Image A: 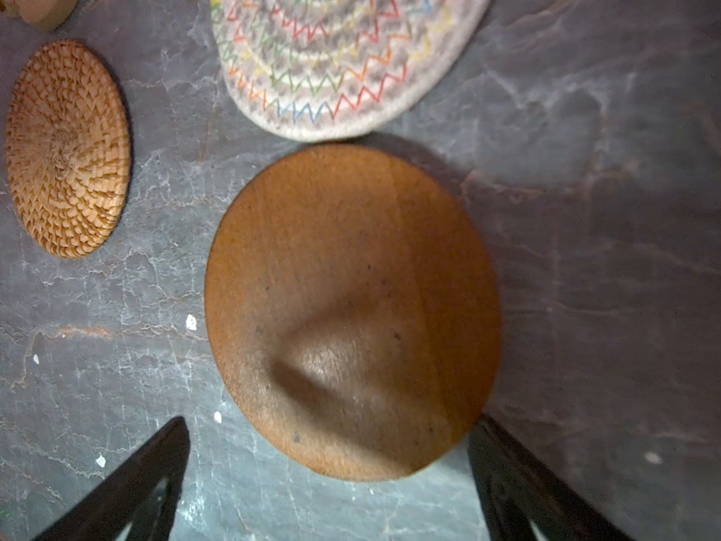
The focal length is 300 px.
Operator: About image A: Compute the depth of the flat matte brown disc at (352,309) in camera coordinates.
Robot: 10.3 cm
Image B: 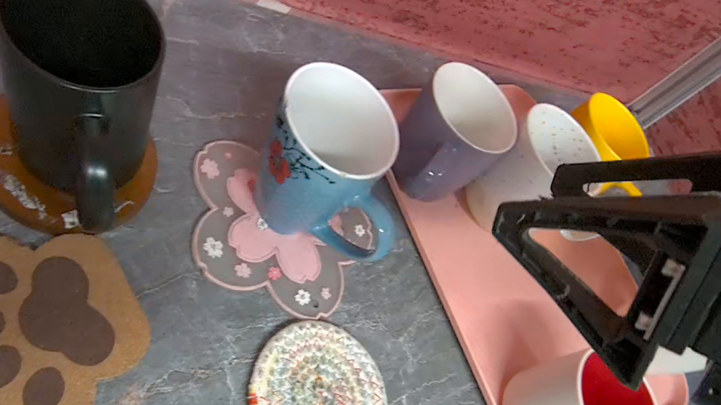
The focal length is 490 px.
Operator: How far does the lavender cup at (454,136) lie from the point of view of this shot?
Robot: 38.2 cm
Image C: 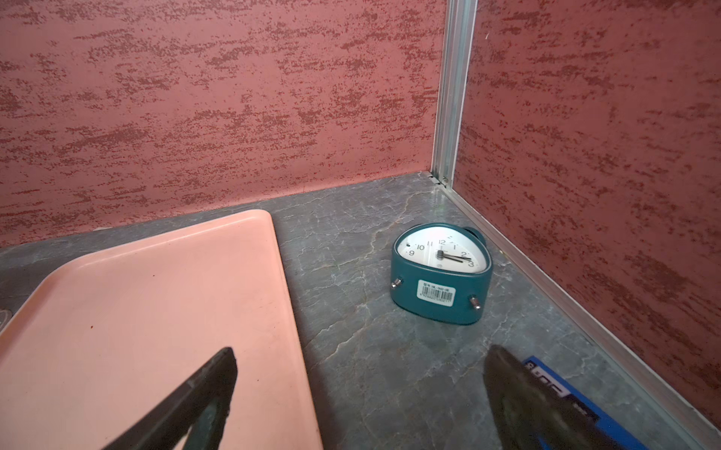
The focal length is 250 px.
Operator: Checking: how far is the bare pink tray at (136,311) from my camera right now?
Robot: 26.8 cm
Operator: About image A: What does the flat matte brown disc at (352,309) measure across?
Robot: 10.8 cm
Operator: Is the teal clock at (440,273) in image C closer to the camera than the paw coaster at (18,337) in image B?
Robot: Yes
